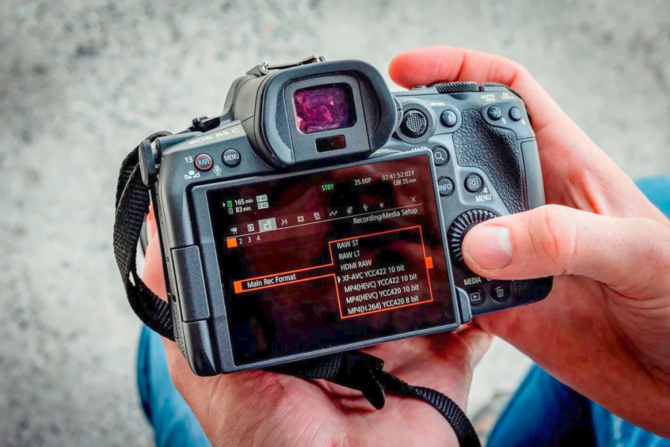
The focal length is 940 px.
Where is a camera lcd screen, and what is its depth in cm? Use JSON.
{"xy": [330, 257], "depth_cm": 31.9}
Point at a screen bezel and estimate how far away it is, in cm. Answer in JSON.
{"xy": [218, 288], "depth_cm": 31.3}
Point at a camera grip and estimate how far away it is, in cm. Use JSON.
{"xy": [492, 157], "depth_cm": 34.1}
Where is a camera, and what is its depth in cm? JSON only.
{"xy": [334, 211], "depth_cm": 31.9}
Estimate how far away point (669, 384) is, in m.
0.36
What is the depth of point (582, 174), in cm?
36.8
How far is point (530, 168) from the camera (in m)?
0.34
